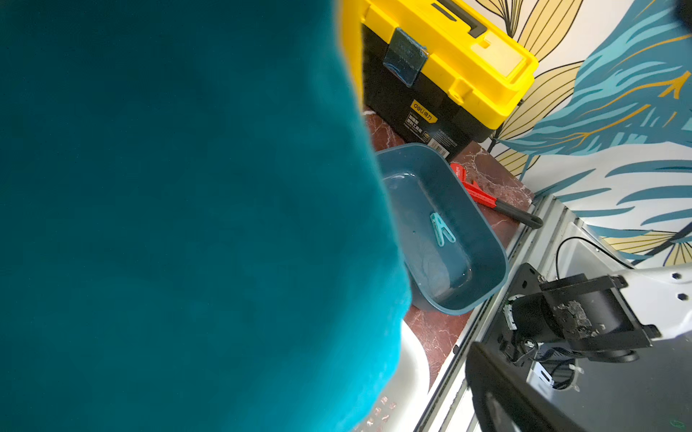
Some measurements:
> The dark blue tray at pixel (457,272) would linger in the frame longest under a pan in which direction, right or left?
right
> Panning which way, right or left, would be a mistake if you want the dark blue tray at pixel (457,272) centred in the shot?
left
